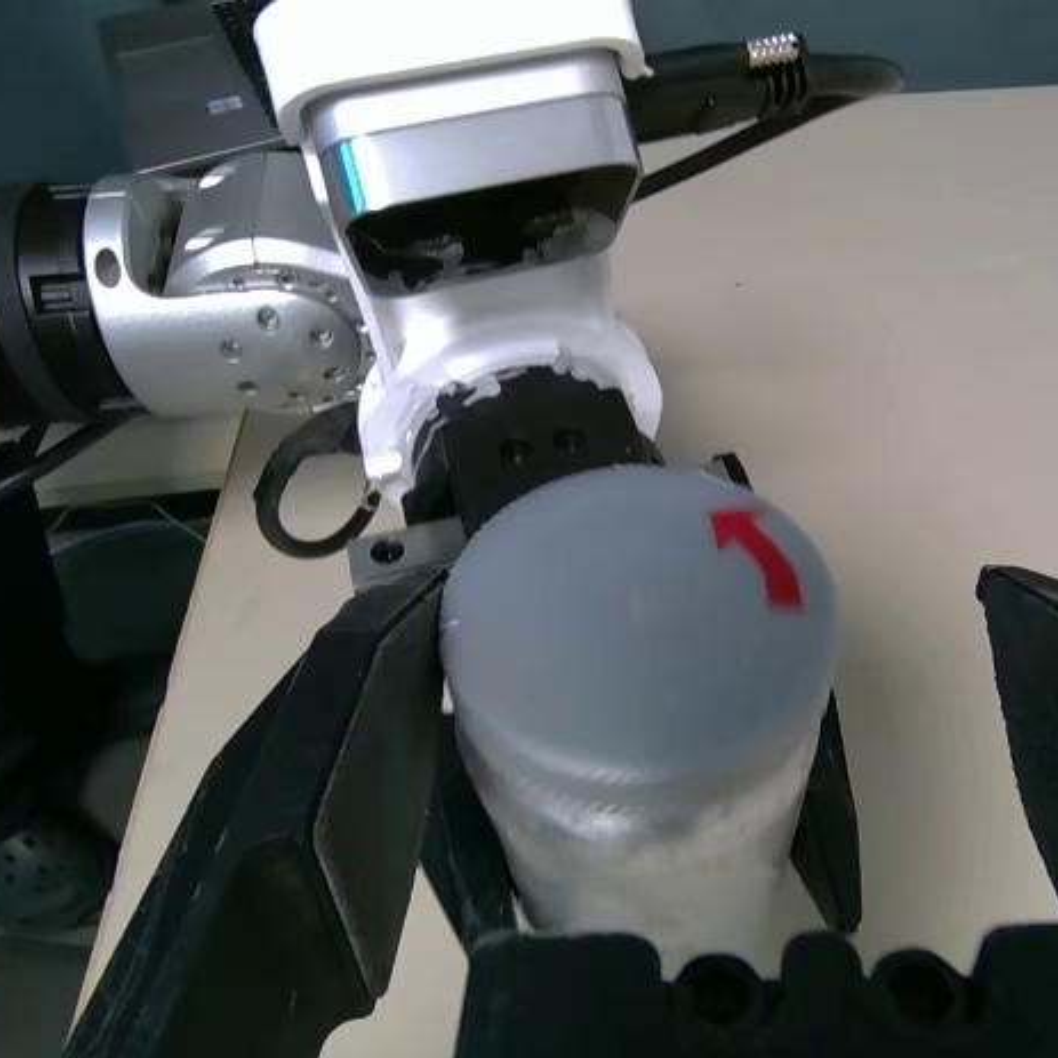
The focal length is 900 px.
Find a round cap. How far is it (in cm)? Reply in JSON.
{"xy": [640, 618], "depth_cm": 11.1}
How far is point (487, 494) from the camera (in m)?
0.158
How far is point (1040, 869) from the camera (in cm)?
25.2
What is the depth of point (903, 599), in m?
0.314
